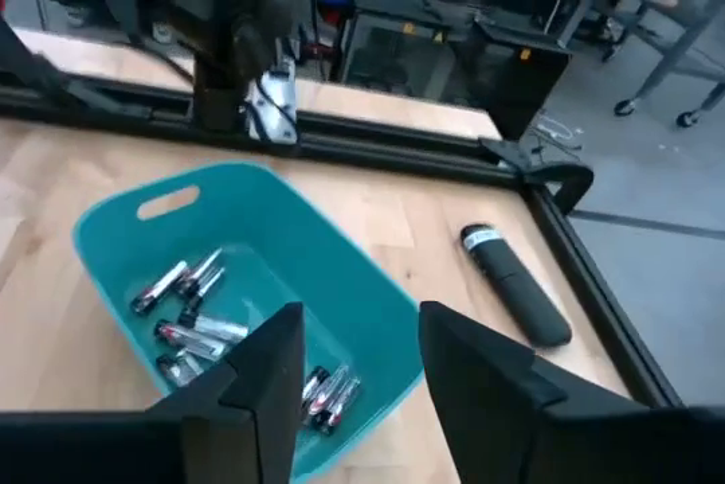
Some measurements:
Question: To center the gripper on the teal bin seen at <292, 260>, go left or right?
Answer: left

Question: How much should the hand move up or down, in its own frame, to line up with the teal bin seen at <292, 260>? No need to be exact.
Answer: 7cm down

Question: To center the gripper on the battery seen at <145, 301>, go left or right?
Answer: left

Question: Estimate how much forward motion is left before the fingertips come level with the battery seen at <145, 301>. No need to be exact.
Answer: 17cm

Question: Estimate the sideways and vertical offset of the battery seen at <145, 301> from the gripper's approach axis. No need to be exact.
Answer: 13cm left and 9cm down

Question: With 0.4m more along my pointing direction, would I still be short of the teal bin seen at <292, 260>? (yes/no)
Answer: no

